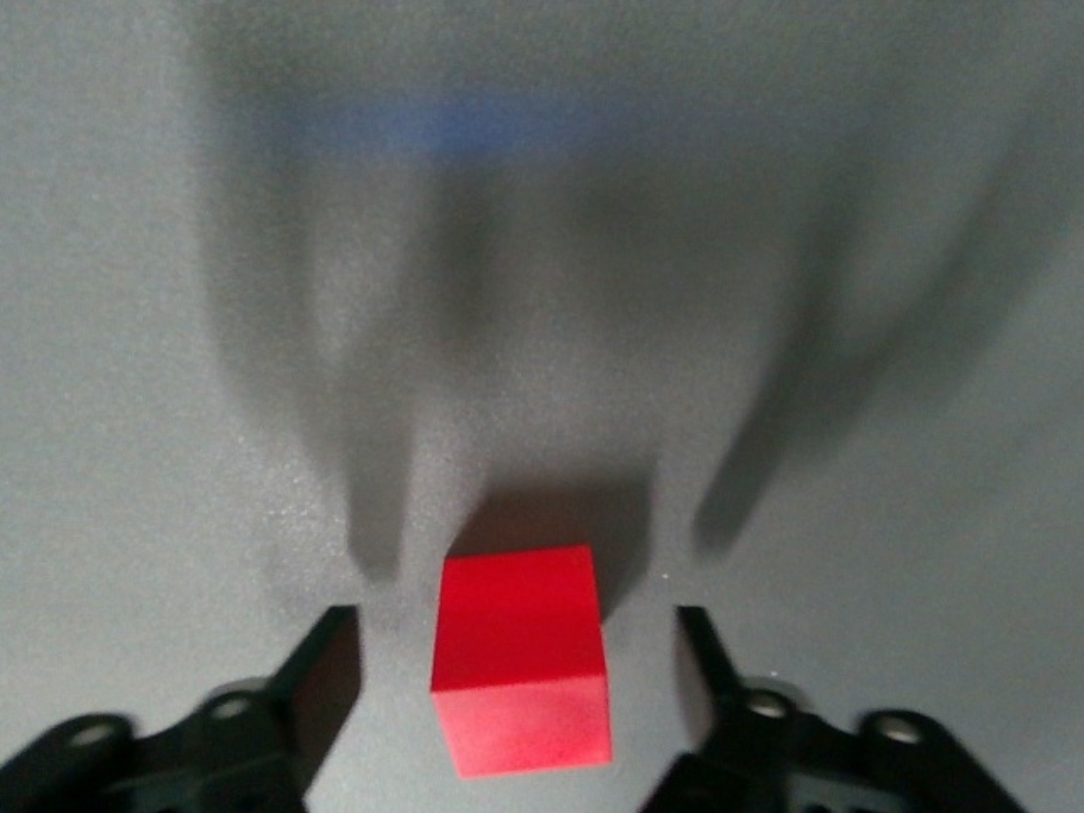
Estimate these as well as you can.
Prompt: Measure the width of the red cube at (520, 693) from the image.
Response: 3 centimeters.

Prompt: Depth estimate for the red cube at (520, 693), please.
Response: 12 centimeters.

